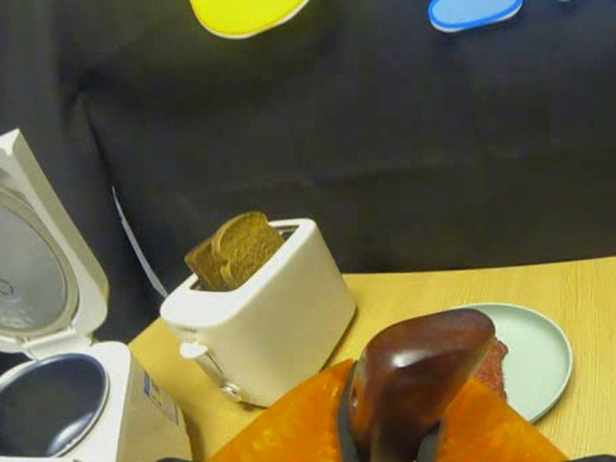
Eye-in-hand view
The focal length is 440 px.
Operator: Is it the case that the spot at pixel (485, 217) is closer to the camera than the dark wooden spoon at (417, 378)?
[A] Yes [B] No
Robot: B
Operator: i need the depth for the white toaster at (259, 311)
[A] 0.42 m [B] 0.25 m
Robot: A
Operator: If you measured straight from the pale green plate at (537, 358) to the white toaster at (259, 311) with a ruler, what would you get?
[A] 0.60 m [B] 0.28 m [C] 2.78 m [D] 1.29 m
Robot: B
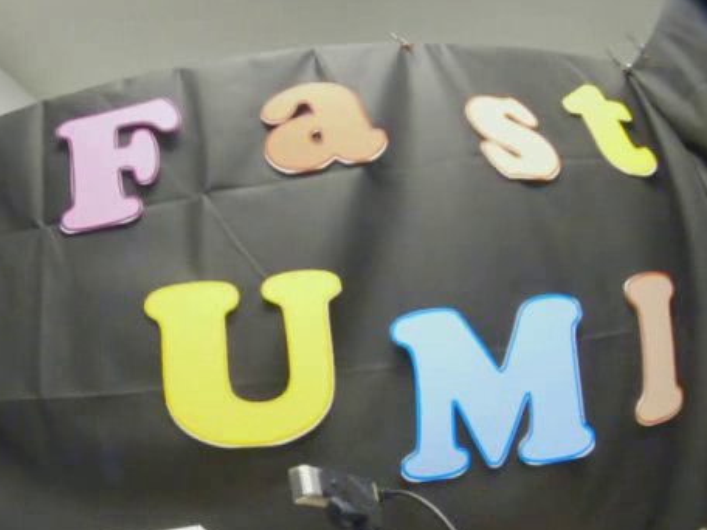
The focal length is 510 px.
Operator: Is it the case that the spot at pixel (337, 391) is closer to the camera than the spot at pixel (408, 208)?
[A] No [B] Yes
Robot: B
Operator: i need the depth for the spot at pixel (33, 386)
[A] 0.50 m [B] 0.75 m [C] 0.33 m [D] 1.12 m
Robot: B
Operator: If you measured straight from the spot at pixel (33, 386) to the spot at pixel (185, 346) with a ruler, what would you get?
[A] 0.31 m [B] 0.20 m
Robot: A
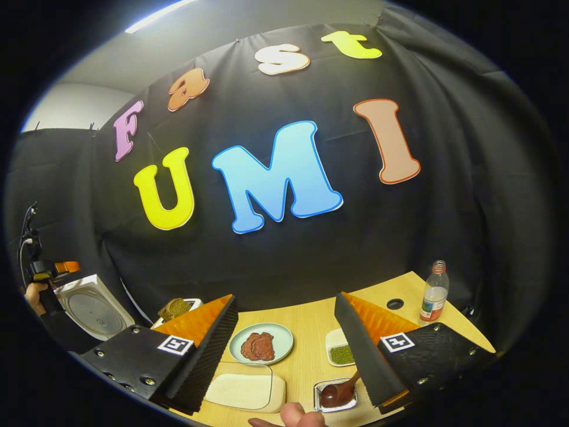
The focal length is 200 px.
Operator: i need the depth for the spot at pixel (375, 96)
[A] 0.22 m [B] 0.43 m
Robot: B
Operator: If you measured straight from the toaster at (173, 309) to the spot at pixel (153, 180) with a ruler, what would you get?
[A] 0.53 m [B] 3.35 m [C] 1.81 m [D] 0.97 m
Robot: A
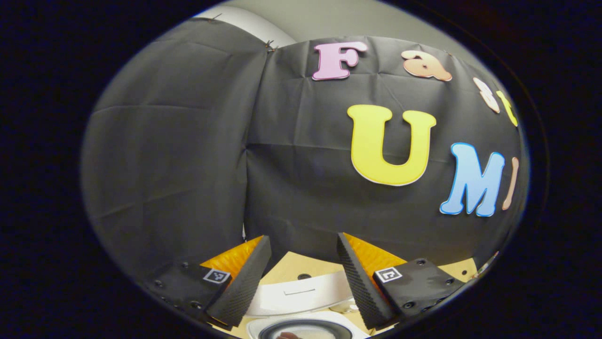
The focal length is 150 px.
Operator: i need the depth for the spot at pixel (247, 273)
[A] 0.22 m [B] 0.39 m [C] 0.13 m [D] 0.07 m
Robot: D
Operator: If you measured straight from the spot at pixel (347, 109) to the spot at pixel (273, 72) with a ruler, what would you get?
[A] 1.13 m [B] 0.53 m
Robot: B
